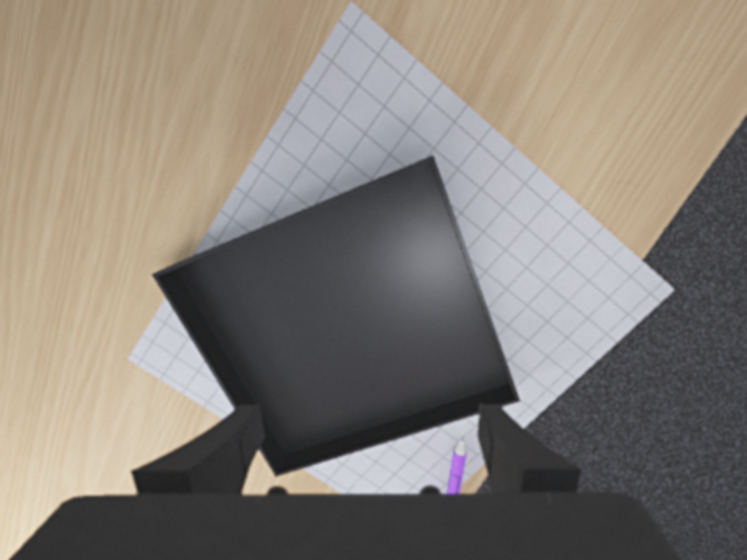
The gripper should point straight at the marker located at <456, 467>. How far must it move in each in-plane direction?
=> right: 0.069 m / down: 0.210 m
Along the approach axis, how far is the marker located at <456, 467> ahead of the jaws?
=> around 0.206 m
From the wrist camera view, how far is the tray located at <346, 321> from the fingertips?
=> around 0.234 m
